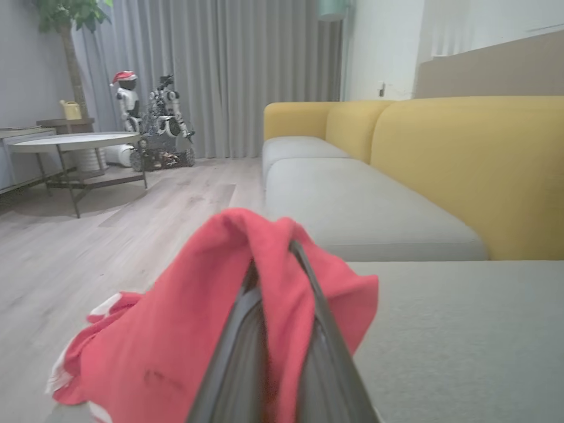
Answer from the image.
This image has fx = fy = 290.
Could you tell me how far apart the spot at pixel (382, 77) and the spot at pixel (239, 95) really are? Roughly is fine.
About 1.94m
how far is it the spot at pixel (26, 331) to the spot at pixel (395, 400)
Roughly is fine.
About 1.13m
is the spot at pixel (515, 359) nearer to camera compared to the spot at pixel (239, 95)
Yes
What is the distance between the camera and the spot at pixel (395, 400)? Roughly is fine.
About 0.27m
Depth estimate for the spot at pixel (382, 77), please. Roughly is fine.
About 2.30m
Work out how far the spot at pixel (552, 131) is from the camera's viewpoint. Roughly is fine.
About 0.63m
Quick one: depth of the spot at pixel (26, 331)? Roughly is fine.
About 0.87m
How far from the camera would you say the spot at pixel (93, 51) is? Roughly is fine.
About 3.37m
